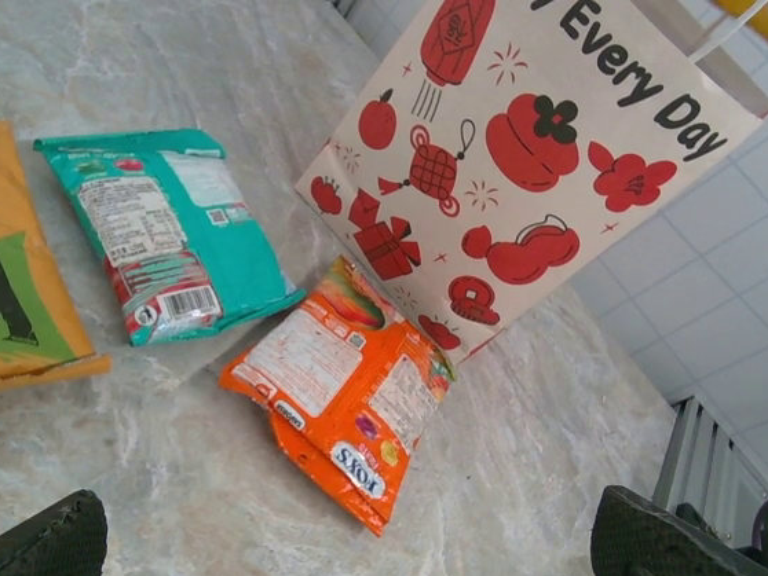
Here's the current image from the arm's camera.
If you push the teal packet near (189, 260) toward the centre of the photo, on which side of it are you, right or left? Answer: left
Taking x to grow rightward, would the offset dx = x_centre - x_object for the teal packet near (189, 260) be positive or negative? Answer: positive
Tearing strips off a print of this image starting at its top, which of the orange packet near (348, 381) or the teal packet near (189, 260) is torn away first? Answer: the teal packet
